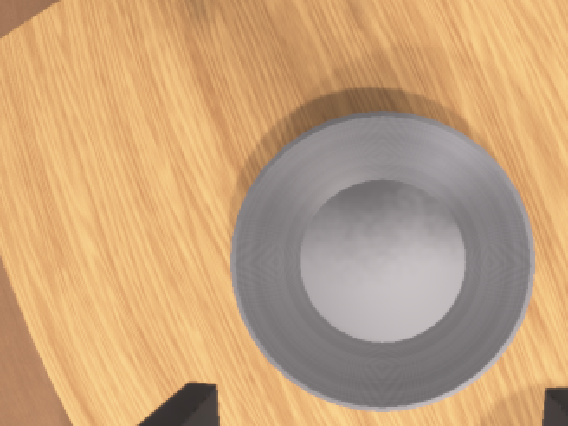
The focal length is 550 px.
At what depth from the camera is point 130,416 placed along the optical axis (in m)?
0.359

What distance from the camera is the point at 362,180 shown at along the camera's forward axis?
316 millimetres

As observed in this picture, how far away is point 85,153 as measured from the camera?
0.354 metres

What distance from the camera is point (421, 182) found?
1.012 ft

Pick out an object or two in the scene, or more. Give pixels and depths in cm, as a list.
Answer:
- plate [383,262]: 31.7 cm

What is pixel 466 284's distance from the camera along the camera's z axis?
307 millimetres
